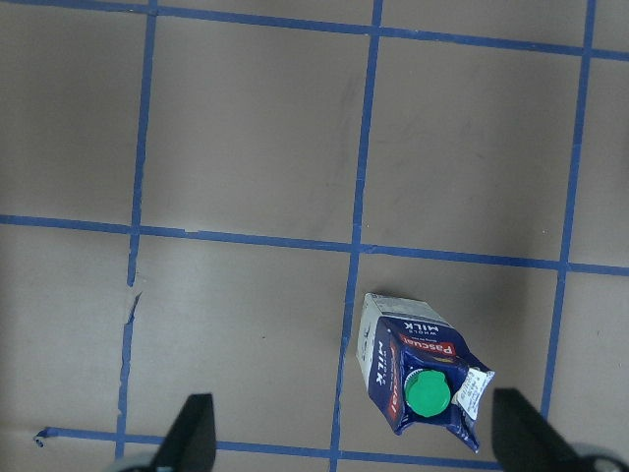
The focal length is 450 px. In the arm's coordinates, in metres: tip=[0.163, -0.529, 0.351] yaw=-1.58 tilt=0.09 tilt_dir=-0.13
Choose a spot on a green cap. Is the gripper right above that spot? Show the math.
Green cap: pixel (427, 390)
Where the gripper would land: (325, 287)
Offset right in the image ≈ 0.067 m
Offset up in the image ≈ -0.053 m
Image right, in the arm's axes = (cos(yaw), sin(yaw)) = (cos(-1.58), sin(-1.58)) = (-0.009, -1.000)
Image up, in the arm's axes = (-sin(yaw), cos(yaw)) = (1.000, -0.009)
Move = offset right · image right + offset up · image up = 0.067 · (-0.009, -1.000) + (-0.053) · (1.000, -0.009) = (-0.054, -0.067) m
Goal = tip + move = (0.163, -0.529) + (-0.054, -0.067) = (0.109, -0.596) m
Length of the move = √((-0.054)² + (-0.067)²) = 0.086 m
Lined up (within 0.02 m)? 0.086 ≥ 0.02, so no
